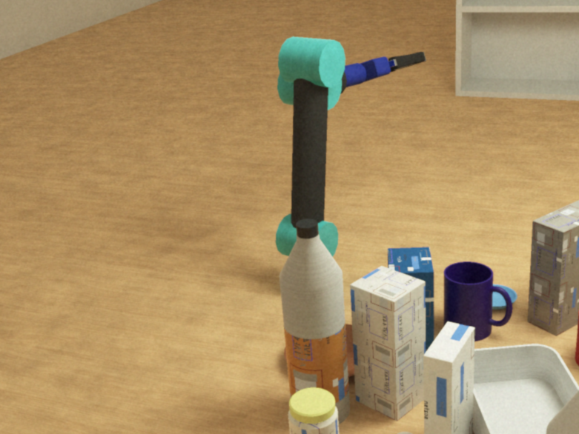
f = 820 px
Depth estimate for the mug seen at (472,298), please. 133.4 cm
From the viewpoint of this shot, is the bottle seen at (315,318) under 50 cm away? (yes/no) no
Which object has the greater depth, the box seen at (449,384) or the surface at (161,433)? the surface at (161,433)
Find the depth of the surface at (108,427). 123.4 cm
